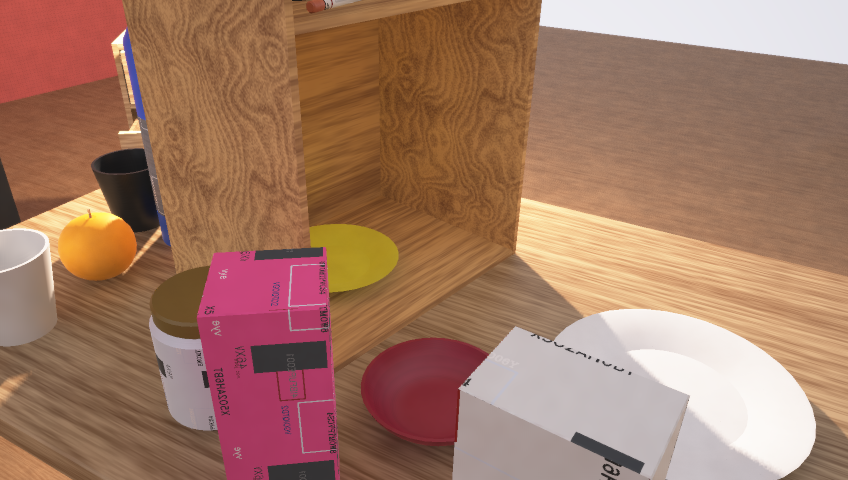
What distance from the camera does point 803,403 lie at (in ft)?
1.76

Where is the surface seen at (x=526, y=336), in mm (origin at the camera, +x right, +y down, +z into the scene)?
(57, 54, 364)

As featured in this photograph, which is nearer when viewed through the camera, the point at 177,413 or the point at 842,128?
the point at 177,413

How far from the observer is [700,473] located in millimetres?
477

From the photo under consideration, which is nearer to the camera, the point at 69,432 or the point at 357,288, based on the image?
the point at 69,432

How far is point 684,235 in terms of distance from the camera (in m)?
2.11

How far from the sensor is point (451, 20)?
0.70 m

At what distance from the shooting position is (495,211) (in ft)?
2.49

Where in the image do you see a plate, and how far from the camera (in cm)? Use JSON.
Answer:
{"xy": [723, 384], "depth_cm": 57.5}

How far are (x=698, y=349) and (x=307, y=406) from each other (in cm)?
39.7

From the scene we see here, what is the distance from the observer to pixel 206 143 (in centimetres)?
53.8

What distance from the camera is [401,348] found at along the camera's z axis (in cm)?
57.5

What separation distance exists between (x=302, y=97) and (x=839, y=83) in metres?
3.93

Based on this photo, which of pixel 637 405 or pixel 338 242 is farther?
pixel 338 242

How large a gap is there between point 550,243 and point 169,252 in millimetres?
450

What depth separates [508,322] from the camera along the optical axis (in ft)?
2.14

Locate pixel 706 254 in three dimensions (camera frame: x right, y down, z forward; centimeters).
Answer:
(33.6, 1.7, 77.8)

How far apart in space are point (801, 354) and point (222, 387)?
535 millimetres

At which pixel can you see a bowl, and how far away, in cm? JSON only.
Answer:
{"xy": [419, 388], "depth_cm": 56.3}
